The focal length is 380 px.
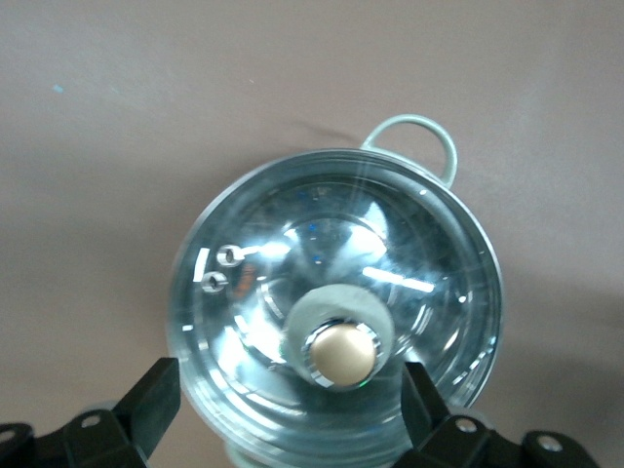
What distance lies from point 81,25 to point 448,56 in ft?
1.170

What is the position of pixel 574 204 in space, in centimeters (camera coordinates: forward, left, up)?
(40.3, -27.9, 3.7)

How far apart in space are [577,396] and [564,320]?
0.098m

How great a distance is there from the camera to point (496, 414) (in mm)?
438

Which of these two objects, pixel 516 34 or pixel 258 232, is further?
pixel 516 34

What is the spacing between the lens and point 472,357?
293 mm

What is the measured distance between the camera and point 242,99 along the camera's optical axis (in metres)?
0.373

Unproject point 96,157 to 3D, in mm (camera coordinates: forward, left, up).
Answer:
(378, 220, 81)

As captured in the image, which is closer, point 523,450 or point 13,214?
point 523,450

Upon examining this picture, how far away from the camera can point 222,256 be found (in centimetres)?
27.9

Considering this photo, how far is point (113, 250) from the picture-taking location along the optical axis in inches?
15.46

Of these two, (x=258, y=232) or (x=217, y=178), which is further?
(x=217, y=178)

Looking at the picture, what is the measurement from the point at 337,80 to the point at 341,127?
4.5 cm

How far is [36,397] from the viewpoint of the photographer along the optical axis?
416 millimetres

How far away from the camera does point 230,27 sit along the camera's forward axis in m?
0.362

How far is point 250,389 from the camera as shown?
0.304m

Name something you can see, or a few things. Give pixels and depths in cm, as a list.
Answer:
- lid (337,303): 22.2 cm

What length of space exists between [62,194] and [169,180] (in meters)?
0.110
